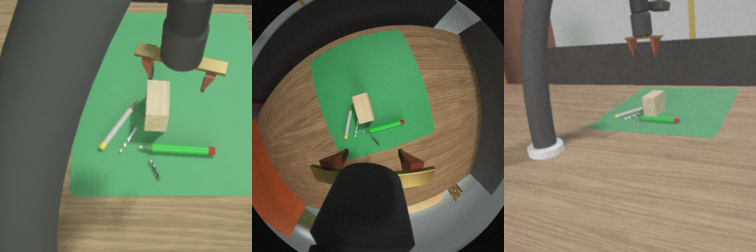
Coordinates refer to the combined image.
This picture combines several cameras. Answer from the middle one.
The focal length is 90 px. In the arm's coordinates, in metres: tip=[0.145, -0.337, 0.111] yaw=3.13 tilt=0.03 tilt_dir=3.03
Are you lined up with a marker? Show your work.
Marker: at (385, 126)
Where the gripper would land: (375, 123)
Error right in the picture ≈ 0.033 m
Error up in the picture ≈ -0.008 m
Picture right, in the arm's axes = (cos(yaw), sin(yaw)) = (cos(3.13), sin(3.13)) = (-1.000, 0.012)
Picture up, in the arm's axes = (-sin(yaw), cos(yaw)) = (-0.012, -1.000)
Move = error right × picture right + error up × picture up = 0.033 × (-1.000, 0.012) + (-0.008) × (-0.012, -1.000) = (-0.033, 0.008) m
Goal = tip + move = (0.145, -0.337) + (-0.033, 0.008) = (0.112, -0.329) m
Length of the move = √((-0.033)² + 0.008²) = 0.034 m
Lined up (within 0.02 m)? 0.034 ≥ 0.02, so no
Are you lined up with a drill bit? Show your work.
Drill bit: at (356, 127)
Where the gripper would land: (375, 123)
Error right in the picture ≈ -0.062 m
Error up in the picture ≈ -0.013 m
Picture right, in the arm's axes = (cos(yaw), sin(yaw)) = (cos(3.13), sin(3.13)) = (-1.000, 0.012)
Picture up, in the arm's axes = (-sin(yaw), cos(yaw)) = (-0.012, -1.000)
Move = error right × picture right + error up × picture up = -0.062 × (-1.000, 0.012) + (-0.013) × (-0.012, -1.000) = (0.062, 0.012) m
Goal = tip + move = (0.145, -0.337) + (0.062, 0.012) = (0.207, -0.325) m
Length of the move = √(0.062² + 0.012²) = 0.063 m
Lined up (within 0.02 m)? 0.063 ≥ 0.02, so no
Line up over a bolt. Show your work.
Bolt: at (376, 141)
Where the gripper would land: (375, 123)
Error right in the picture ≈ 0.002 m
Error up in the picture ≈ -0.062 m
Picture right, in the arm's axes = (cos(yaw), sin(yaw)) = (cos(3.13), sin(3.13)) = (-1.000, 0.012)
Picture up, in the arm's axes = (-sin(yaw), cos(yaw)) = (-0.012, -1.000)
Move = error right × picture right + error up × picture up = 0.002 × (-1.000, 0.012) + (-0.062) × (-0.012, -1.000) = (-0.001, 0.062) m
Goal = tip + move = (0.145, -0.337) + (-0.001, 0.062) = (0.144, -0.275) m
Length of the move = √((-0.001)² + 0.062²) = 0.062 m
Lined up to begin with (within 0.02 m)? 0.062 ≥ 0.02, so no
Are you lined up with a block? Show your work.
Block: at (363, 108)
Where the gripper would land: (375, 123)
Error right in the picture ≈ -0.028 m
Error up in the picture ≈ 0.055 m
Picture right, in the arm's axes = (cos(yaw), sin(yaw)) = (cos(3.13), sin(3.13)) = (-1.000, 0.012)
Picture up, in the arm's axes = (-sin(yaw), cos(yaw)) = (-0.012, -1.000)
Move = error right × picture right + error up × picture up = -0.028 × (-1.000, 0.012) + 0.055 × (-0.012, -1.000) = (0.027, -0.055) m
Goal = tip + move = (0.145, -0.337) + (0.027, -0.055) = (0.172, -0.392) m
Length of the move = √(0.027² + (-0.055)²) = 0.061 m
Lined up (within 0.02 m)? 0.061 ≥ 0.02, so no
